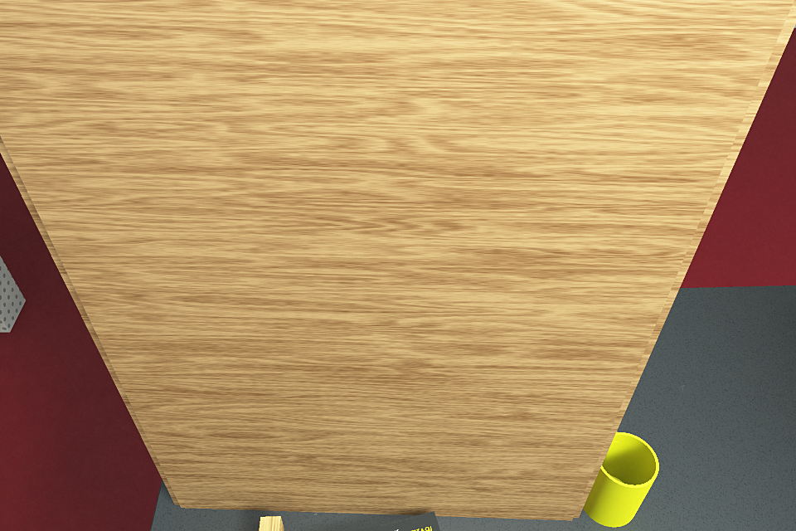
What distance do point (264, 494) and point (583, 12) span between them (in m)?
0.633

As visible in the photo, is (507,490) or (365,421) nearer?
(365,421)

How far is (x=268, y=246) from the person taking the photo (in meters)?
0.494

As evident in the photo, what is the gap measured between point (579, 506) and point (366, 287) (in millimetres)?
440

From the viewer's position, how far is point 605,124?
1.355ft

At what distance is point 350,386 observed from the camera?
61.6 centimetres

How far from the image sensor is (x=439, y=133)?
42.1 centimetres

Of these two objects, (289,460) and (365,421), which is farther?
(289,460)

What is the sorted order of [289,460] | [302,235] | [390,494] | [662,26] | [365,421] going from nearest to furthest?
1. [662,26]
2. [302,235]
3. [365,421]
4. [289,460]
5. [390,494]

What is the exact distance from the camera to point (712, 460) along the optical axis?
33.61 inches

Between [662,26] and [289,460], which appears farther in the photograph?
[289,460]

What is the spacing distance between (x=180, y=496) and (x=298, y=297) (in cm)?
39.5

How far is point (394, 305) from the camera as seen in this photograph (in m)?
0.536

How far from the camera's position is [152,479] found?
1489 millimetres

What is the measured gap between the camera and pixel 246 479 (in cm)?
74.7

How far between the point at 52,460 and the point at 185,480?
96.7 centimetres

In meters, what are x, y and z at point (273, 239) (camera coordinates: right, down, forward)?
(-0.093, -0.019, 0.489)

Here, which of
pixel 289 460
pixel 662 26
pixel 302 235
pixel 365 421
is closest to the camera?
pixel 662 26

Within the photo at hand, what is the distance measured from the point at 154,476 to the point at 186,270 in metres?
1.155

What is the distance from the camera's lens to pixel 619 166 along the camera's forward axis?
1.425 feet

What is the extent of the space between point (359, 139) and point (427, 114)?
4.8cm

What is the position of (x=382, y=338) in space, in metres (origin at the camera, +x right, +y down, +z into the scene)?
(-0.013, 0.063, 0.566)

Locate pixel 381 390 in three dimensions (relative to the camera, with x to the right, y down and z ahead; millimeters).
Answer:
(-15, 118, 619)
